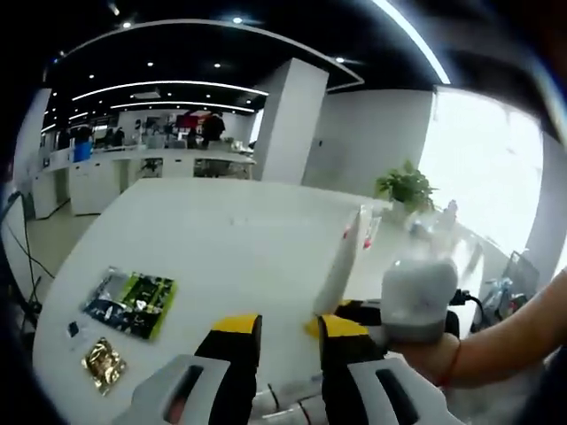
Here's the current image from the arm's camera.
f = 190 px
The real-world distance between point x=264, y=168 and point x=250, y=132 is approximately 3.13 m.
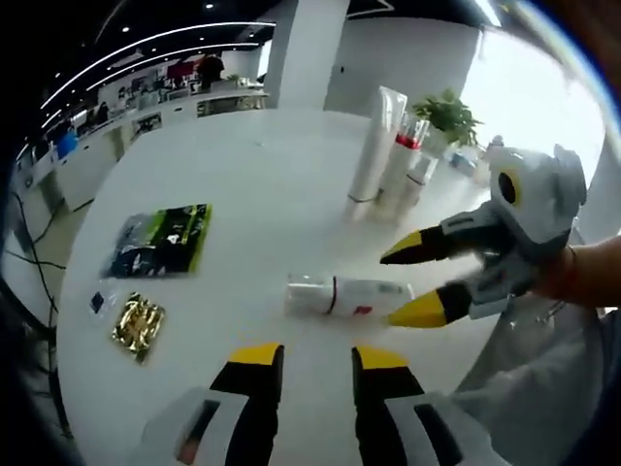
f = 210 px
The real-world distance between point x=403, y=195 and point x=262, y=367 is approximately 0.27 m.
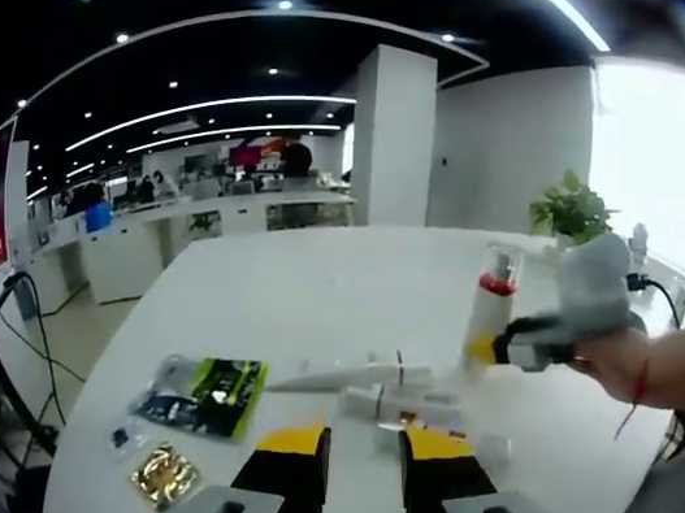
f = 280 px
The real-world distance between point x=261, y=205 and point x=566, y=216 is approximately 2.14 m.
